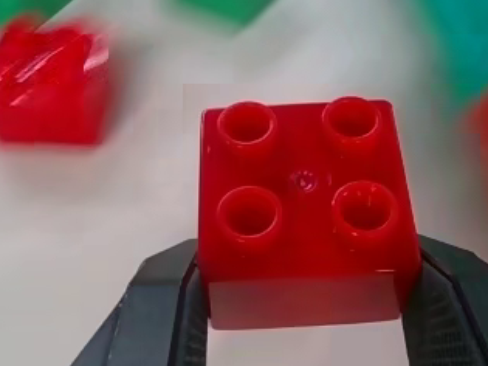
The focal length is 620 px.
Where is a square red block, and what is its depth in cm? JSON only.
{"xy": [309, 214], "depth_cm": 8.9}
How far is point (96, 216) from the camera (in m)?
0.163
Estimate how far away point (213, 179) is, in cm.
9.2
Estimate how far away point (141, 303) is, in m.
0.074
